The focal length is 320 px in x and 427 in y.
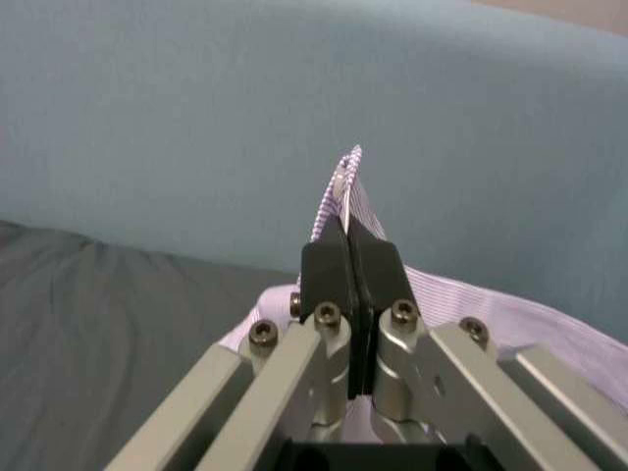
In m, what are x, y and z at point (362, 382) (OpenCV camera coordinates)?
(0.017, 0.036, 0.107)

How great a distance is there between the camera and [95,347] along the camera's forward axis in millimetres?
400

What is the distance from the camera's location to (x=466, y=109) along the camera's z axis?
1.645 feet

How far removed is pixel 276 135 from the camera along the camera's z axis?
517 millimetres

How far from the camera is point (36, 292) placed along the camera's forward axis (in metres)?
0.448

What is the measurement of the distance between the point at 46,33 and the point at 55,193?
206mm

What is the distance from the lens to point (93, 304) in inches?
17.75

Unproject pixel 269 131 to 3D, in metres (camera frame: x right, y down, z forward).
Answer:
(-0.068, -0.127, 0.514)

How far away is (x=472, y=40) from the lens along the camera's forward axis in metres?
0.463

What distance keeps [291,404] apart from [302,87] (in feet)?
1.522

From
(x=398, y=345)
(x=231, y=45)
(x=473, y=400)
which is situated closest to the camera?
(x=473, y=400)

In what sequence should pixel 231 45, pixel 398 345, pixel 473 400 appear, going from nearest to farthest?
pixel 473 400
pixel 398 345
pixel 231 45

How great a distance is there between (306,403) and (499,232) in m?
0.630

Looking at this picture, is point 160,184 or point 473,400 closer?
point 473,400

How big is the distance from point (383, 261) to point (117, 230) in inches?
23.89

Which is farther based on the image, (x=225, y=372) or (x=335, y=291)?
(x=335, y=291)

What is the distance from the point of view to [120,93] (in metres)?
0.483

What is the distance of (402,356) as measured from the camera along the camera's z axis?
9.1 centimetres

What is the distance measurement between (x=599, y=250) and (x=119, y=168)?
89.3 cm

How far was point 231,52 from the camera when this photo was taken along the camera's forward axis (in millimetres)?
465

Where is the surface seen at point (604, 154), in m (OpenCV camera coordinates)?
(0.495, -0.104, 0.532)

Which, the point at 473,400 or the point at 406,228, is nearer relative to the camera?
the point at 473,400

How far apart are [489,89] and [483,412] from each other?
527 millimetres
